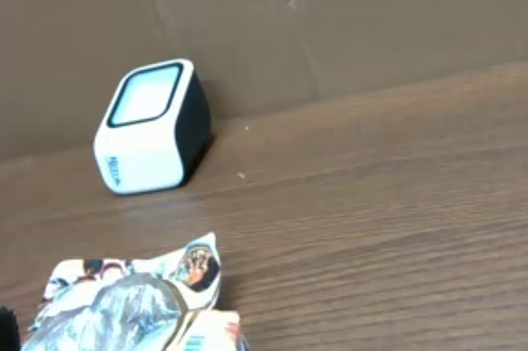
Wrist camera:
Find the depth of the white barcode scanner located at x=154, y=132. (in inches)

Depth: 21.9 in.

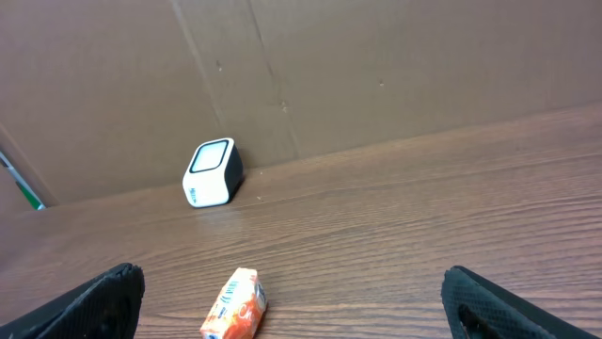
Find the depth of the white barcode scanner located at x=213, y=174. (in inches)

Depth: 22.0 in.

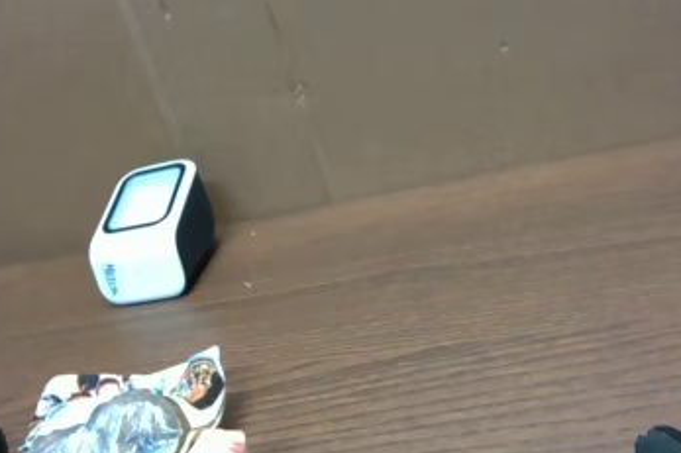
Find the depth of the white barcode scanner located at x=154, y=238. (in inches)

Depth: 21.9 in.

